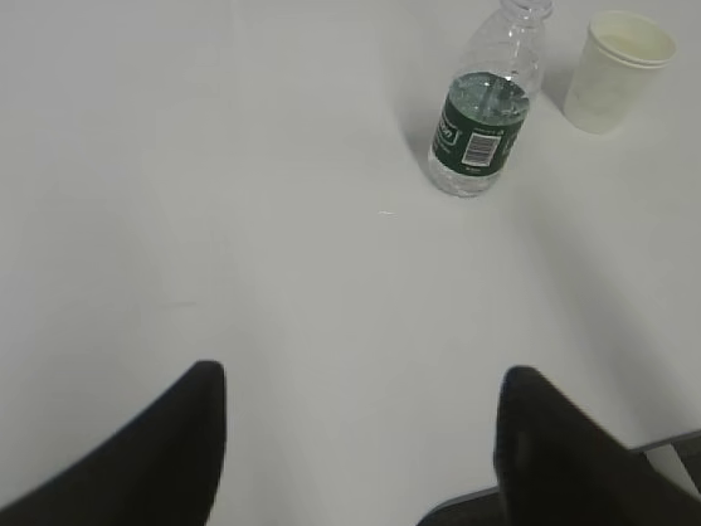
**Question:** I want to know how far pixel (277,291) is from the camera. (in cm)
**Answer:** 39.8 centimetres

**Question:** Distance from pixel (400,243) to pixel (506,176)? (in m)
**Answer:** 0.114 metres

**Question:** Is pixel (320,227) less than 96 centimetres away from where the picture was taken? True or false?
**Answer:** True

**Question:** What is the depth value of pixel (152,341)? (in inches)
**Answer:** 14.5 inches

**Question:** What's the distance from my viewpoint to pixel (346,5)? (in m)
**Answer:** 0.596 metres

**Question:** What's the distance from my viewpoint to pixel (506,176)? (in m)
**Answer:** 0.483 metres

